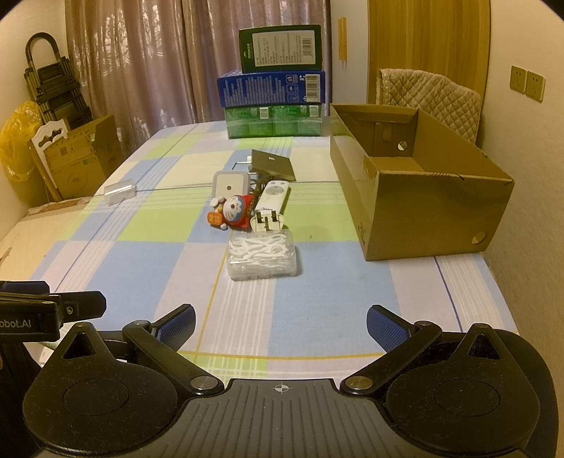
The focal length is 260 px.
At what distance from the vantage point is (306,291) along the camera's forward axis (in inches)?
12.23

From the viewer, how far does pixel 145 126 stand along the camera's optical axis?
5.331ft

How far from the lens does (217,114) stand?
1.563 m

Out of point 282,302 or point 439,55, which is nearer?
point 282,302

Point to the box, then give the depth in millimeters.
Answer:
(423, 211), 281 millimeters

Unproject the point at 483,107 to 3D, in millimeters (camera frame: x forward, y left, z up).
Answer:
(703, -797, 534)

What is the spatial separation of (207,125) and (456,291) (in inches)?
34.56

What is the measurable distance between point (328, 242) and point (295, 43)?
0.504 meters

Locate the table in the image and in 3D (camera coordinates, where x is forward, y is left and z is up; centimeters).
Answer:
[353, 292], at (30.3, -8.5, -5.9)

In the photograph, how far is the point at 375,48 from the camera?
2.107 feet

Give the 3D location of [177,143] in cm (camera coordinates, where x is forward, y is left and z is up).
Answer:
(73.3, 32.3, 31.0)

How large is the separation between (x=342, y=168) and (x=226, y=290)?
284 millimetres

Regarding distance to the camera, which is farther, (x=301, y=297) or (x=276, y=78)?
(x=276, y=78)

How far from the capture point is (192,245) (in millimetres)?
385

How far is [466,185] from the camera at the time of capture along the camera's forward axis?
0.825ft

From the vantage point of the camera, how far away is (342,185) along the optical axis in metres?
0.464

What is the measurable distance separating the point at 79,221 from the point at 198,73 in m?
1.319

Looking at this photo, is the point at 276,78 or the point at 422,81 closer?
the point at 276,78

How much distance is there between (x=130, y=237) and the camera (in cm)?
41.1
